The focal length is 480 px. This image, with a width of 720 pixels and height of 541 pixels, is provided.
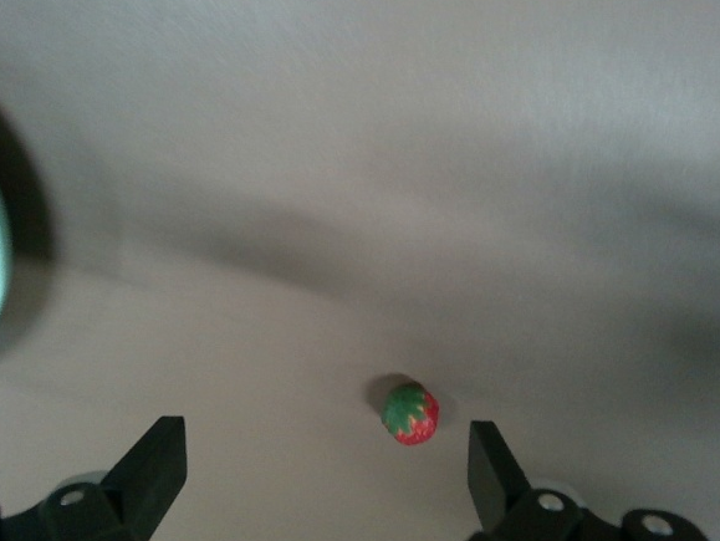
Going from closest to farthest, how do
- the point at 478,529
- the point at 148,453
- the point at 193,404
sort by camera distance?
1. the point at 148,453
2. the point at 193,404
3. the point at 478,529

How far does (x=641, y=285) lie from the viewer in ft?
0.821

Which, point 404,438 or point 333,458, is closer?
point 404,438

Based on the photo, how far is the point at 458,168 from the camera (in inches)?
9.20

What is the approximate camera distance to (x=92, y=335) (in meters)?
0.277

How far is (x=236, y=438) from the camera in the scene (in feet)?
0.983

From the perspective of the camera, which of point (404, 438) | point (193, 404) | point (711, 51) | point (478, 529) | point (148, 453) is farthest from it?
point (478, 529)

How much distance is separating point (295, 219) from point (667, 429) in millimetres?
247

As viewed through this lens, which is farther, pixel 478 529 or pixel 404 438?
pixel 478 529

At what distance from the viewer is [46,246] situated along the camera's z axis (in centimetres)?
25.8

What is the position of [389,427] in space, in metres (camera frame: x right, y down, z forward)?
(0.017, 0.089, 0.276)

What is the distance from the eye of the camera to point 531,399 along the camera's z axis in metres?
0.280

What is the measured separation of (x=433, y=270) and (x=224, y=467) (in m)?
0.186

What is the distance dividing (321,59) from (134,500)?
18.8 cm

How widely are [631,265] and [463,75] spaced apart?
13.0cm

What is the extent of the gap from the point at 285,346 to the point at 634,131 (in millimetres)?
208

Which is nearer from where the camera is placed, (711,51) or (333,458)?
(711,51)

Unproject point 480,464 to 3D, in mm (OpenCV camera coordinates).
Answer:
(34, 54, 135)

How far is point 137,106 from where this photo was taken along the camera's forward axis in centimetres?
23.0

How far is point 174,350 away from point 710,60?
0.998 ft

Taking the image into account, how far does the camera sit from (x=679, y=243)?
0.241 m

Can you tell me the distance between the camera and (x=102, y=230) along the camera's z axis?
0.253 metres

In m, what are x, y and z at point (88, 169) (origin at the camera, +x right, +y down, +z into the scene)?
(-0.138, -0.051, 0.242)
